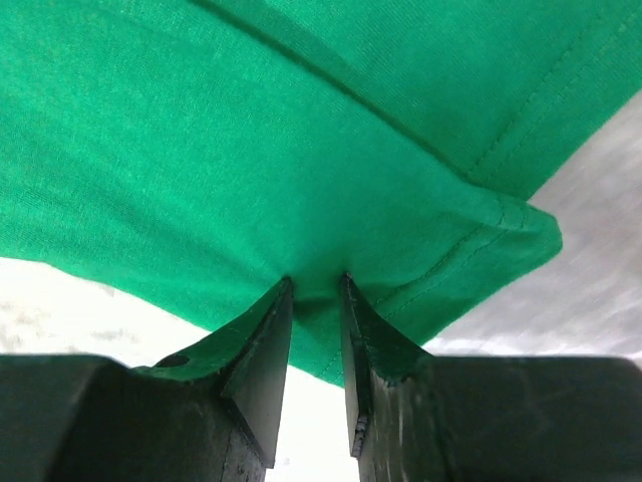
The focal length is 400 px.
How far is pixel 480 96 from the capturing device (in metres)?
0.107

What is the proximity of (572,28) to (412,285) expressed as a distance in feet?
0.297

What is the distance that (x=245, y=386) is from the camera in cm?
7.5

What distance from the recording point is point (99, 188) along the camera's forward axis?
0.412ft

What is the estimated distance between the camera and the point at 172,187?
12.7 cm

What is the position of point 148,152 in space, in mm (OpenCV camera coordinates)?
(-55, -26, 119)

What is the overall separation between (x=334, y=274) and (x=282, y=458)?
0.179 meters

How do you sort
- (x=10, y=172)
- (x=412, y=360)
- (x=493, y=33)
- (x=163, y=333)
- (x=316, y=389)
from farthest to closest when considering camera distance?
(x=316, y=389)
(x=163, y=333)
(x=10, y=172)
(x=493, y=33)
(x=412, y=360)

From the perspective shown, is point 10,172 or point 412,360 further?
point 10,172

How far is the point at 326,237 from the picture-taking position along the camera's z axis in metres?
0.137

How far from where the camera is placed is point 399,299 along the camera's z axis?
0.497 feet

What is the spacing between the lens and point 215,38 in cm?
9.9

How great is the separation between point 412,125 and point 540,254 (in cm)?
6.5

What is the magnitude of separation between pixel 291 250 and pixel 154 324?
0.241 feet

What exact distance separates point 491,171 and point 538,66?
0.100 ft

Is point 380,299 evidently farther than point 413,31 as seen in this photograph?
Yes

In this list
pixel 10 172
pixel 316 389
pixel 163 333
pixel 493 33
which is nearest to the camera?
pixel 493 33

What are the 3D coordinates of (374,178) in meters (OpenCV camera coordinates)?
(0.014, -0.019, 0.123)

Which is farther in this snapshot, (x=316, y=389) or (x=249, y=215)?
(x=316, y=389)

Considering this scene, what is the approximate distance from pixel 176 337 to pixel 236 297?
0.042 metres

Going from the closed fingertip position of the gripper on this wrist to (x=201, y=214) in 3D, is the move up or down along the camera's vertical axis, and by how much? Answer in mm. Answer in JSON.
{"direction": "up", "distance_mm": 27}

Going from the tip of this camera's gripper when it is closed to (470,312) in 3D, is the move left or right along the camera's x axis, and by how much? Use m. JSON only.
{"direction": "right", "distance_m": 0.063}

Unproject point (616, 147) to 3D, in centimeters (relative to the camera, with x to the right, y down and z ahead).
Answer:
(8.2, -2.6, 11.2)

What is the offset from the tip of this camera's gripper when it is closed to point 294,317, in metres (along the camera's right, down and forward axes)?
(-0.009, 0.013, 0.010)

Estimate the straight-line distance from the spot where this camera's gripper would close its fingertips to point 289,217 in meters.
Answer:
0.031

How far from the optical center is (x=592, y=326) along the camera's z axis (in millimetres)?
167

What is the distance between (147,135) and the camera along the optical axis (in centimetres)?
11.6
